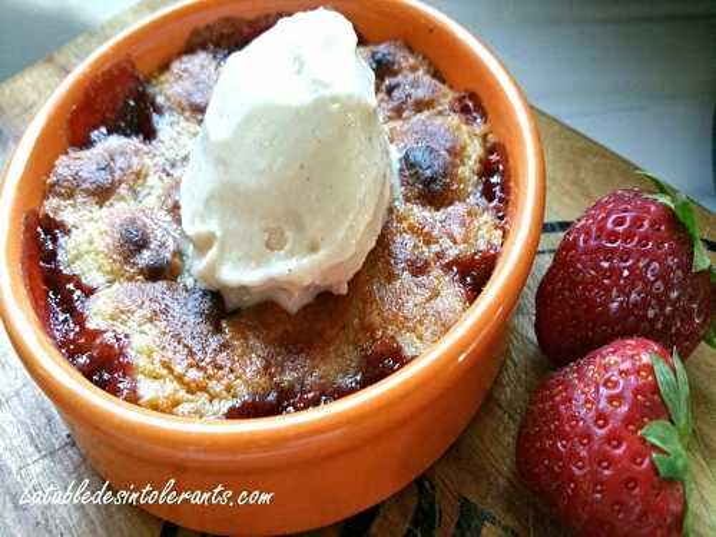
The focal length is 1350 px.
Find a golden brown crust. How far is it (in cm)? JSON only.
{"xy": [264, 334], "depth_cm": 24.7}
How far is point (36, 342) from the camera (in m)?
0.238
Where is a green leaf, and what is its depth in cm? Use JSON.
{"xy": [683, 218], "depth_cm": 24.5}
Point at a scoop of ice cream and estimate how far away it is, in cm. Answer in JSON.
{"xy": [287, 166], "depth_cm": 23.9}
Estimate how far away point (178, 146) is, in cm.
27.4
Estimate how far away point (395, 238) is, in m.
0.255
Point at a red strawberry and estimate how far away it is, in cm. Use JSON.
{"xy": [627, 278], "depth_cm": 24.6}
